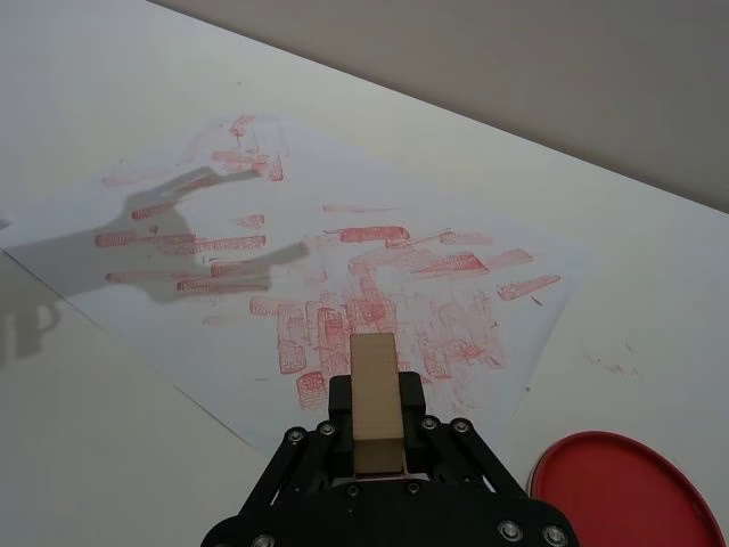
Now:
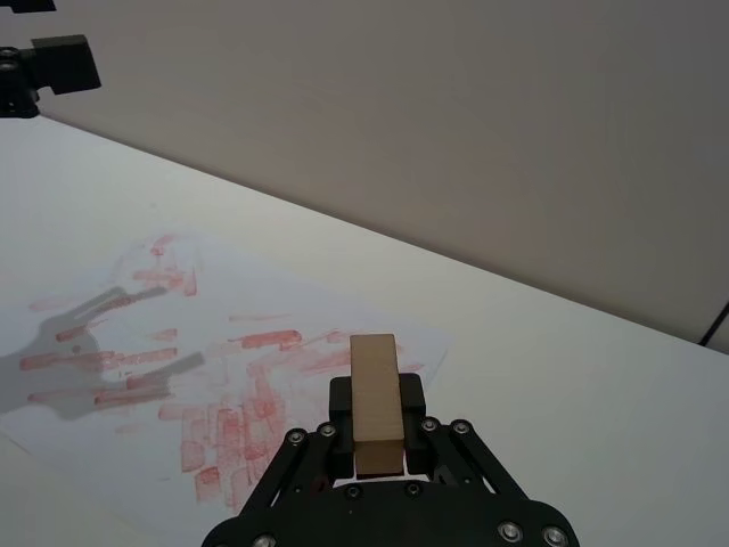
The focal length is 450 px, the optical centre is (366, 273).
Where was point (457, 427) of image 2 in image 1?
on the gripper
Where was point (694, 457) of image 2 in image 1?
out of view
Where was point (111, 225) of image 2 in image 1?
[184, 101]
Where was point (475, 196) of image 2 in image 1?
[624, 80]
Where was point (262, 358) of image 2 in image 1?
[365, 254]
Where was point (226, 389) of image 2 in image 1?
[325, 285]
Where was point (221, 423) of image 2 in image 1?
[322, 323]
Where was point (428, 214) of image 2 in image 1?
[555, 105]
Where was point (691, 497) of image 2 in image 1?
out of view
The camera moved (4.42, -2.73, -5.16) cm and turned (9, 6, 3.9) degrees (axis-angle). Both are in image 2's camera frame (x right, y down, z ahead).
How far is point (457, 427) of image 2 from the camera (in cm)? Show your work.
In image 1: it moves with the camera, so can't triangulate
Depth by eye ≈ 14.3 cm
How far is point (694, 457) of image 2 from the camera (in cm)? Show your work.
In image 1: out of view, so can't triangulate
Depth by eye ≈ 27.3 cm
